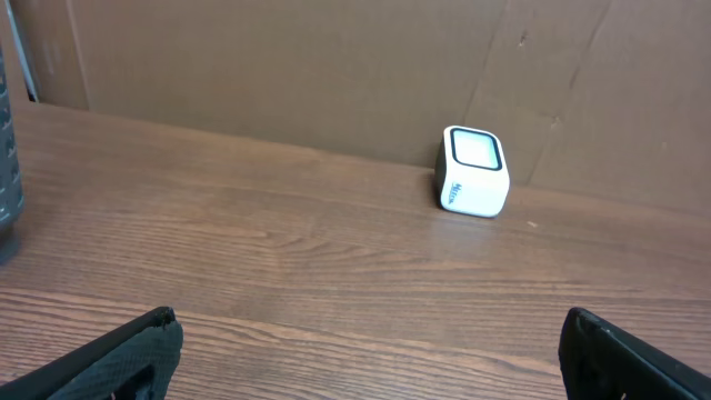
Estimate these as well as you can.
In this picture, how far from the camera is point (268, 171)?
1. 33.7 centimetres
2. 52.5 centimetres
2
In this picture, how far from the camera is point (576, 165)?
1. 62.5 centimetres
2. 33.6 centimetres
1
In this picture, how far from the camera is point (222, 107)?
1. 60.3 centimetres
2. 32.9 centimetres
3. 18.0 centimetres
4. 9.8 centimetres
1
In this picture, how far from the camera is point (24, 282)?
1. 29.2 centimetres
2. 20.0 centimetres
1
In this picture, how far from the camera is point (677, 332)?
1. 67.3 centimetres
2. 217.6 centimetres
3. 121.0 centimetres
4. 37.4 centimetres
4
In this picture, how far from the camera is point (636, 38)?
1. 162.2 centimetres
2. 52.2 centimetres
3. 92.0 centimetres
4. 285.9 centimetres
2
